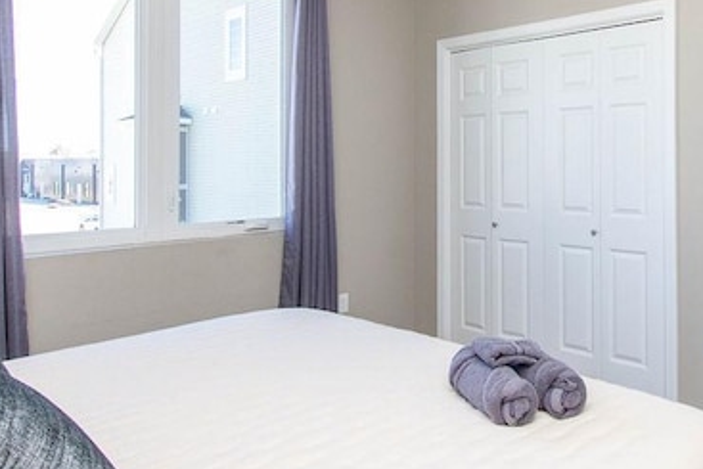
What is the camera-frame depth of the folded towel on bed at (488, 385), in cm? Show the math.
Opposite edges: (453, 356), (532, 418)
Physical size parallel to the image plane ≈ 23.2 cm
Size in pixels = √((532 - 453)² + (418 - 356)²) = 100 px
Focal length ≈ 620 px
Distance from the camera = focal length · physical size / size in pixels = 620 · 23.2 / 100 = 143.8 cm
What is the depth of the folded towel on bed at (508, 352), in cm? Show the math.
Opposite edges: (471, 351), (546, 353)
Physical size parallel to the image plane ≈ 19.1 cm
Size in pixels = √((546 - 471)² + (353 - 351)²) = 75 px
Distance from the camera = focal length · physical size / size in pixels = 620 · 19.1 / 75 = 157.9 cm
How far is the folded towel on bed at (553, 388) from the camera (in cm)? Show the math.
Opposite edges: (542, 358), (572, 416)
Physical size parallel to the image plane ≈ 15.5 cm
Size in pixels = √((572 - 542)² + (416 - 358)²) = 65 px
Distance from the camera = focal length · physical size / size in pixels = 620 · 15.5 / 65 = 147.8 cm
